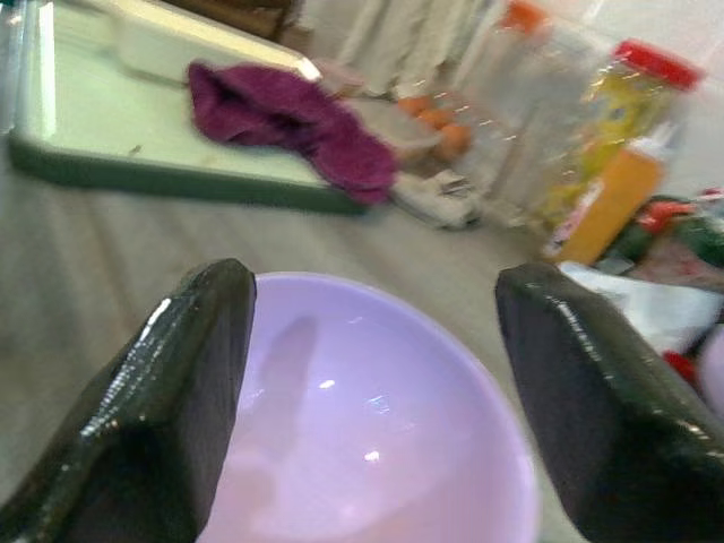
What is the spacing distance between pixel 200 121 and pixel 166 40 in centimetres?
12.7

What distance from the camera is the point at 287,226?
36.3 centimetres

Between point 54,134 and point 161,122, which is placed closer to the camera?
point 54,134

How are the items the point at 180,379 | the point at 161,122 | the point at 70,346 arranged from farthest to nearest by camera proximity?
the point at 161,122
the point at 70,346
the point at 180,379

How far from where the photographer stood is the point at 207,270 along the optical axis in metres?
0.087

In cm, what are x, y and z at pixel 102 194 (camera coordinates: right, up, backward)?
(-17.5, 4.8, -30.8)

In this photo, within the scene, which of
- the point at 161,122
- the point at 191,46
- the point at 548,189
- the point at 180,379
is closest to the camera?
the point at 180,379

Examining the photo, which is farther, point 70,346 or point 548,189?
point 548,189

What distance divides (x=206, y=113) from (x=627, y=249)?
42.0 centimetres

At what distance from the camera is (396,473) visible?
200 millimetres

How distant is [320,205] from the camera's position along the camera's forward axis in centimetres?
39.8

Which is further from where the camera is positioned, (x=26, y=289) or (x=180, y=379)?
(x=26, y=289)

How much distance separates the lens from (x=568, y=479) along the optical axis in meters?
0.071

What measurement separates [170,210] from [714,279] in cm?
47.0

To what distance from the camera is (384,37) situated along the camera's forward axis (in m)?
1.032

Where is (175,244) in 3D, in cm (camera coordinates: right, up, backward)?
(-11.9, 1.3, -29.3)

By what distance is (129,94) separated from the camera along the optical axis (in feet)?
1.326

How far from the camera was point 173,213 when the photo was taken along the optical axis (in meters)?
0.320

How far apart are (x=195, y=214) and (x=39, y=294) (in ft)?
0.403

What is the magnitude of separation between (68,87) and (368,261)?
280 millimetres

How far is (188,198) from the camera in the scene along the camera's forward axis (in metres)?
0.338

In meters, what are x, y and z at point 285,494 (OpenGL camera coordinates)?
(-0.032, -0.095, -0.188)

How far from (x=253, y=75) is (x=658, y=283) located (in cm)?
42.8
